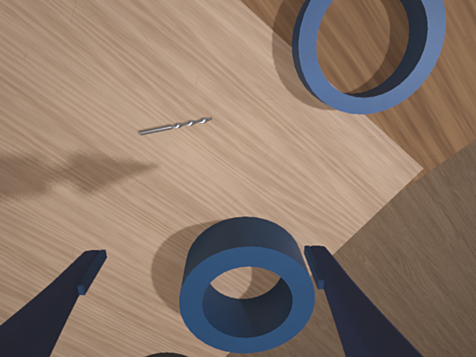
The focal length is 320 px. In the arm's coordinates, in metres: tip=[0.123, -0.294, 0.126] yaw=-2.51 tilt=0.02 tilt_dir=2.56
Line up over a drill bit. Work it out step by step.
Drill bit: pixel (172, 126)
Where the gripper would land: (215, 152)
Gap right in the image ≈ -0.033 m
Gap up in the image ≈ 0.023 m
Image right, in the arm's axes = (cos(yaw), sin(yaw)) = (cos(-2.51), sin(-2.51)) = (-0.807, -0.590)
Image up, in the arm's axes = (-sin(yaw), cos(yaw)) = (0.590, -0.807)
Move = gap right * image right + gap up * image up = -0.033 * (-0.807, -0.590) + 0.023 * (0.590, -0.807) = (0.040, 0.001) m
New position = tip + move = (0.123, -0.294) + (0.040, 0.001) = (0.163, -0.293) m
Distance to move = sqrt(0.040^2 + 0.001^2) = 0.040 m
Lined up to begin with (within 0.02 m)? 0.040 >= 0.02, so no
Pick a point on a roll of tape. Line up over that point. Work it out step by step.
Roll of tape: pixel (397, 83)
Where the gripper would land: (215, 152)
Gap right in the image ≈ 0.134 m
Gap up in the image ≈ 0.057 m
Image right, in the arm's axes = (cos(yaw), sin(yaw)) = (cos(-2.51), sin(-2.51)) = (-0.807, -0.590)
Image up, in the arm's axes = (-sin(yaw), cos(yaw)) = (0.590, -0.807)
Move = gap right * image right + gap up * image up = 0.134 * (-0.807, -0.590) + 0.057 * (0.590, -0.807) = (-0.075, -0.125) m
New position = tip + move = (0.123, -0.294) + (-0.075, -0.125) = (0.048, -0.419) m
Distance to move = sqrt((-0.075)^2 + (-0.125)^2) = 0.146 m
Lined up to begin with (within 0.02 m)? 0.146 >= 0.02, so no
